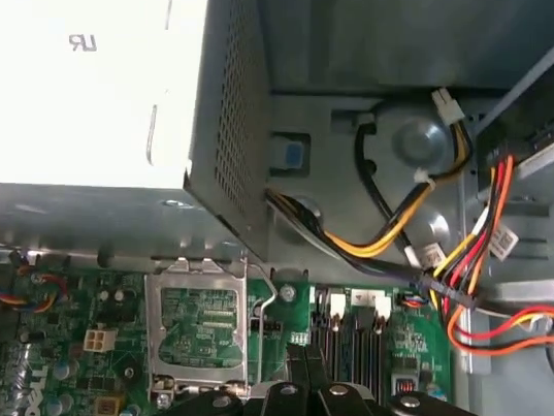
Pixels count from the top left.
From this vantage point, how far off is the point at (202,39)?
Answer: 78 mm
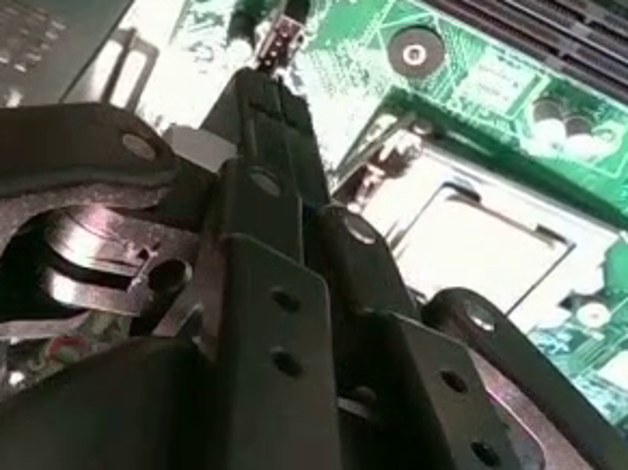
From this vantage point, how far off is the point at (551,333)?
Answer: 230 mm
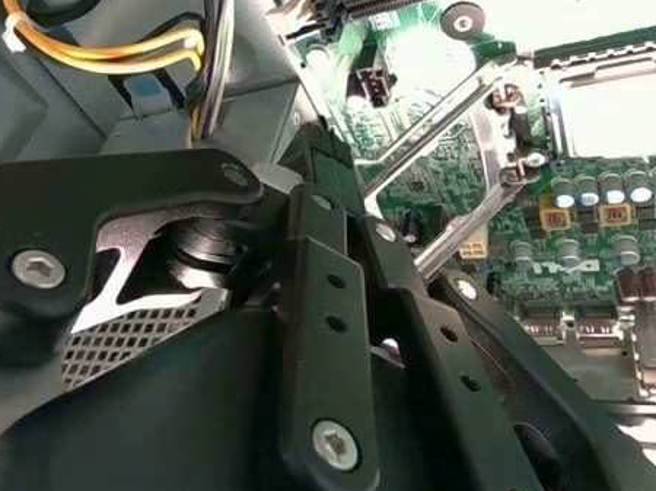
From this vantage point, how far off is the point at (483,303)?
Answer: 122 mm
